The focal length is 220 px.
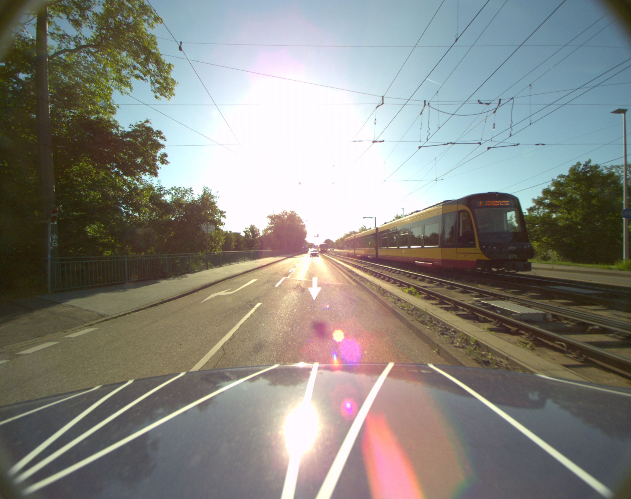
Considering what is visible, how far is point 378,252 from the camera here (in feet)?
67.8

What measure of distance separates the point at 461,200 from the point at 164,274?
51.0 ft

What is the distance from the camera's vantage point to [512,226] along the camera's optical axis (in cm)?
932

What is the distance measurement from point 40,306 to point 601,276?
22.4 meters

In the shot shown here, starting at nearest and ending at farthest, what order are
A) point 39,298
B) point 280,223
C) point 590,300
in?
point 590,300 → point 39,298 → point 280,223

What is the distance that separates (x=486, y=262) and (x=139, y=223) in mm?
16541

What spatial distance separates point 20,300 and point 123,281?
3210mm

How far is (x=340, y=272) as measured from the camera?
47.9 ft

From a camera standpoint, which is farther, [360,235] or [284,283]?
[360,235]

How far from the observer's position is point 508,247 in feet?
24.5

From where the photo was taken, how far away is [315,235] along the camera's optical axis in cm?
7313

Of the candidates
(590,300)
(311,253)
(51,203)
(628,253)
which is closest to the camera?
(590,300)

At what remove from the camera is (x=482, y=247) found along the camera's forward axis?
26.5 feet

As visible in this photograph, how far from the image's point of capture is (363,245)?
86.9 feet

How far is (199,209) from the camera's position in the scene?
17354 mm

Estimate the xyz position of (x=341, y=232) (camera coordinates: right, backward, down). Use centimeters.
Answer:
(785, -7061, -617)

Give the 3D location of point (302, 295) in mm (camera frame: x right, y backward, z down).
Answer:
(-525, -8033, 1563)

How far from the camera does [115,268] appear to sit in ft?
34.7

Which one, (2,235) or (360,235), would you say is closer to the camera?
(2,235)

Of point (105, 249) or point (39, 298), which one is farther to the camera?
point (105, 249)

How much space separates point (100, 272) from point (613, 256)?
110ft

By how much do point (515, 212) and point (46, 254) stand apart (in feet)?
58.6

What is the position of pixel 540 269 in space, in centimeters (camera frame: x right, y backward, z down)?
(699, -691, 55)
